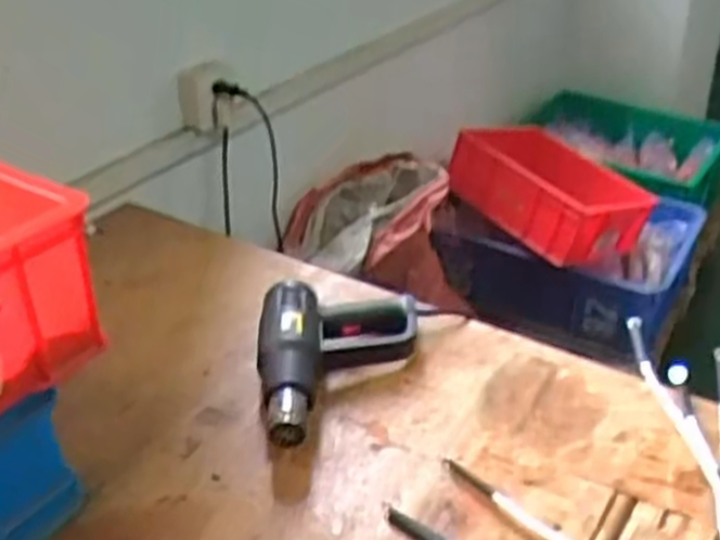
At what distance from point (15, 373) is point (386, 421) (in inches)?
14.61

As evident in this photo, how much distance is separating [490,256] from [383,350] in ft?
3.223

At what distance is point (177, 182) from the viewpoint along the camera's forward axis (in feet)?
4.318

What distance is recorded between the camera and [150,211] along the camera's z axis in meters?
1.285

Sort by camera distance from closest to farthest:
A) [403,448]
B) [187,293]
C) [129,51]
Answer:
[403,448] < [187,293] < [129,51]

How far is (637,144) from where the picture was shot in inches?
104.15

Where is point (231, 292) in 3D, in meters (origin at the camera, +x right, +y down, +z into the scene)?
(-0.157, 0.027, 1.089)

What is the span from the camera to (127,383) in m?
0.978

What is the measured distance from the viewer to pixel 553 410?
91.1 cm

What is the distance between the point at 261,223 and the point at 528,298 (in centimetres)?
68.4

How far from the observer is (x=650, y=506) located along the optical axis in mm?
792

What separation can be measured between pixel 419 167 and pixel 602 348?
0.591m

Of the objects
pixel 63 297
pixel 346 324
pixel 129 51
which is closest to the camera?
pixel 63 297

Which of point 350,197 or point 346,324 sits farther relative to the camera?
point 350,197

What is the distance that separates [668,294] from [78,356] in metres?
1.584

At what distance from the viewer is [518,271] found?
1916 millimetres

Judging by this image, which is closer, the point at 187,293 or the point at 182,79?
the point at 187,293

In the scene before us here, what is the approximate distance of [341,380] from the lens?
0.963 metres

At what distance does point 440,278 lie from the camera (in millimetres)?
1796

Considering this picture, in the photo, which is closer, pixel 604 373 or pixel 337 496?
pixel 337 496

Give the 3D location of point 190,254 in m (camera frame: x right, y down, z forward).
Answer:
(-0.218, -0.021, 1.143)

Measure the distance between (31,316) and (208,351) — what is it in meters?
0.351

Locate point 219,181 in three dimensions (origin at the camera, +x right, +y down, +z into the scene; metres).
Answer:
(-0.225, -0.144, 1.424)
